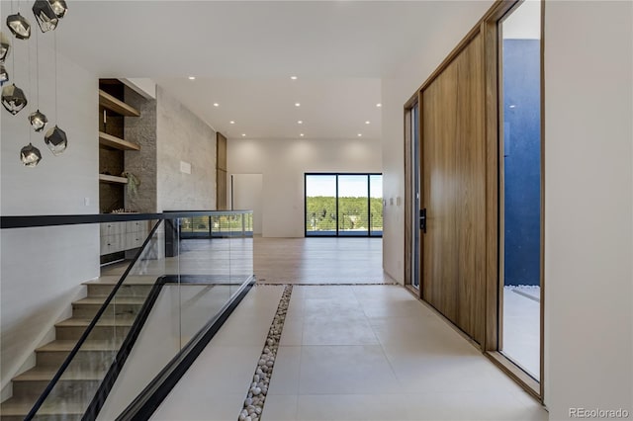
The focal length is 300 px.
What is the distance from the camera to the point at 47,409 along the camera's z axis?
1.96 m

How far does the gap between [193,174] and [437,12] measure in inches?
307

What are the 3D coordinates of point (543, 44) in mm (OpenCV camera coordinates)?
(1260, -919, 1654)

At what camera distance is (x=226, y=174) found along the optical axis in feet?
39.4

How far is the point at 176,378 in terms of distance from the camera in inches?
79.6

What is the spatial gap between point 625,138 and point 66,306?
12.0 feet

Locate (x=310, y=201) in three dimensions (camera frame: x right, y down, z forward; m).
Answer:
(-0.27, -0.39, 12.34)

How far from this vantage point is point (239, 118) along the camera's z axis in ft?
31.2

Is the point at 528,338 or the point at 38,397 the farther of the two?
the point at 528,338

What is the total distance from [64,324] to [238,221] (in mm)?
2369

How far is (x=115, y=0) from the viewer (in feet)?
8.96

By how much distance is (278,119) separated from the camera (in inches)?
377

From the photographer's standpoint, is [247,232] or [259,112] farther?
[259,112]

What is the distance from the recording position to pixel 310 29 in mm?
3221

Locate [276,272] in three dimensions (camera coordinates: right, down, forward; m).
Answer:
(-0.75, 1.15, 5.55)

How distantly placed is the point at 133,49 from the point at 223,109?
16.5ft

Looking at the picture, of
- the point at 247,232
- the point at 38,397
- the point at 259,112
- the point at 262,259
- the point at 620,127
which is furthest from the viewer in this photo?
the point at 259,112

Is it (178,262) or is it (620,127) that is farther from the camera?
(178,262)

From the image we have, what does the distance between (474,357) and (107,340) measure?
8.89 ft

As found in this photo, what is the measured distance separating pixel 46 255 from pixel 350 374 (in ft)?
7.13

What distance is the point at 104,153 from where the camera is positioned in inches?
251

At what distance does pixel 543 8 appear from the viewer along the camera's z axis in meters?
1.63

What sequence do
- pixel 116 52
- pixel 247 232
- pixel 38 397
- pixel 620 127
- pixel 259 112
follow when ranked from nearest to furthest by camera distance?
pixel 620 127 < pixel 38 397 < pixel 116 52 < pixel 247 232 < pixel 259 112
